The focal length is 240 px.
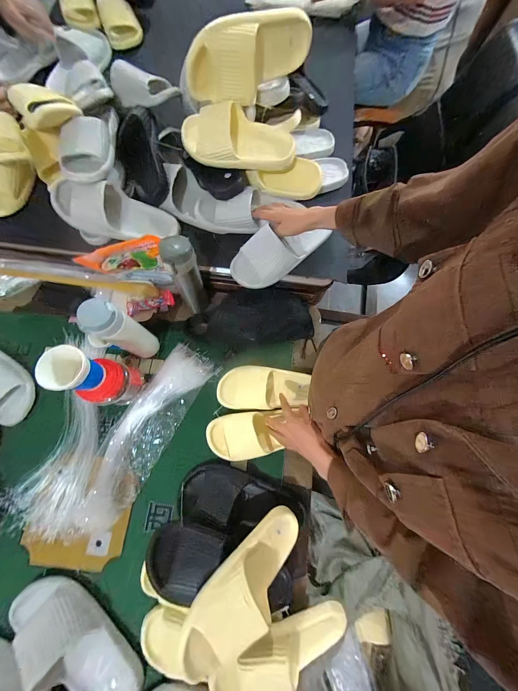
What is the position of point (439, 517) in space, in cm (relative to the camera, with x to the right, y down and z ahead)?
(13.7, 13.1, 18.5)

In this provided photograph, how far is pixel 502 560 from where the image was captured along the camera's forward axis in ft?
0.48

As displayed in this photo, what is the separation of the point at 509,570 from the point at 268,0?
1.50 metres

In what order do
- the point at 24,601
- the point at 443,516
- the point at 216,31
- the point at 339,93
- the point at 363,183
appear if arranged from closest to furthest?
the point at 443,516 < the point at 216,31 < the point at 24,601 < the point at 363,183 < the point at 339,93

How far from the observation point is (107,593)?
0.51 m

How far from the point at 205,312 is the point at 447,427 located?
57.7 centimetres

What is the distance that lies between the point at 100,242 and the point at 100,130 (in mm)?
230

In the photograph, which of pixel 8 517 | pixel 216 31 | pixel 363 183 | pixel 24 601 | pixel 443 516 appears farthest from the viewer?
pixel 363 183

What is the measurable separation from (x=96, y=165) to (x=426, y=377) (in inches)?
28.66

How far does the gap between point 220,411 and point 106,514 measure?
12.27 inches

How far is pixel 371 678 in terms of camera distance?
637 mm

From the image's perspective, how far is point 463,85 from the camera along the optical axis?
2.500 ft

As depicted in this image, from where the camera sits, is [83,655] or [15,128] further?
[15,128]

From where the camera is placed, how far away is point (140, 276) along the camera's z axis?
63.0 cm

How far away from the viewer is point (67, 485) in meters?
0.54

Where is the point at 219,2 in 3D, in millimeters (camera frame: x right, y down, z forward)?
(-139, -1224, 868)

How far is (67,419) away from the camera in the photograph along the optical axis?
0.58 m

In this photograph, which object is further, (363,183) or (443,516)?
(363,183)

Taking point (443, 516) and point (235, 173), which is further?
point (235, 173)

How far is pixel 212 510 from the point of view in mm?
487

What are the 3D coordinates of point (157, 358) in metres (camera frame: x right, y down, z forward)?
(-0.268, 0.035, 0.645)

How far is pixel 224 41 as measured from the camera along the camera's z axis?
1.436 ft

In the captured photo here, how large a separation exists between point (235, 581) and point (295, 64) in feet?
3.28
